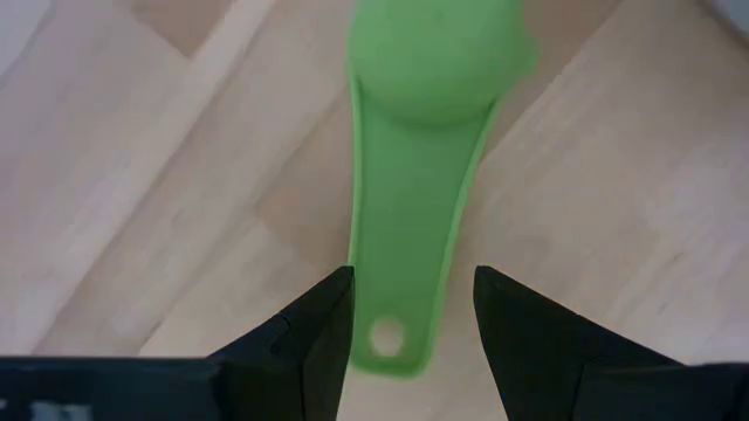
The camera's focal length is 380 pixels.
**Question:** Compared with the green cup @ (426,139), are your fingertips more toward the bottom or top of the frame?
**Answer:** bottom

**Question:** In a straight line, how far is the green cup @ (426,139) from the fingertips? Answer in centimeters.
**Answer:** 4.1

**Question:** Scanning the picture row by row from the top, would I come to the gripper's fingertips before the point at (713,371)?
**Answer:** yes

